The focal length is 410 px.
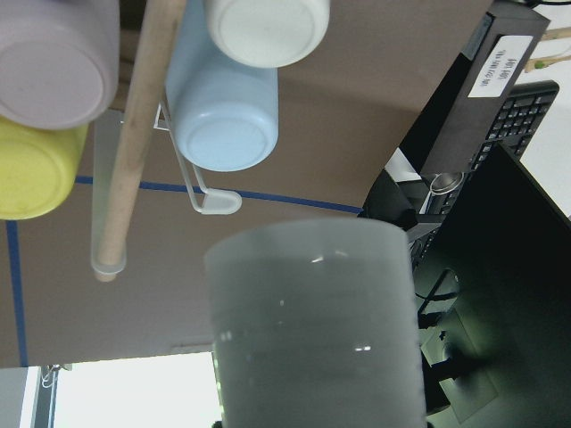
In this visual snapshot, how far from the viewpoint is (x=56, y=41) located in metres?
0.168

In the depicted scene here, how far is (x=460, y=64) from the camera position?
0.493 meters

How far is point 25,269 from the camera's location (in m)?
0.481

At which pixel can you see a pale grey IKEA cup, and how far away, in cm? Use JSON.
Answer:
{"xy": [312, 321], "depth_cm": 10.4}

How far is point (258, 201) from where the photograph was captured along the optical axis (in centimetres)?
50.0

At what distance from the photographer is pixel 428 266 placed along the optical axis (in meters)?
0.635

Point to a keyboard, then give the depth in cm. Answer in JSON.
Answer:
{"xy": [526, 107], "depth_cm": 62.9}

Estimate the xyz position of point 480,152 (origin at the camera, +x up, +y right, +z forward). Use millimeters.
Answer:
(98, 317, 675)

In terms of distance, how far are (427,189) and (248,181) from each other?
389mm

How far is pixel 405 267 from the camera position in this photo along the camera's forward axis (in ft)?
0.409

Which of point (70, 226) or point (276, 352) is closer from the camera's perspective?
point (276, 352)

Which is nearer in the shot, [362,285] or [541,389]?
[362,285]

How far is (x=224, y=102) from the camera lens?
0.208m

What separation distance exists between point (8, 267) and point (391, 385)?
0.504m

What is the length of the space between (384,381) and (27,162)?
7.55 inches

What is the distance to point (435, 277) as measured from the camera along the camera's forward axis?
61.9 centimetres

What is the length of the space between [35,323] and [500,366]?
60.7cm

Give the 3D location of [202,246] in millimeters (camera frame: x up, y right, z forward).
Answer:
(-44, -109, 536)

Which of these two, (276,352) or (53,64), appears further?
(53,64)
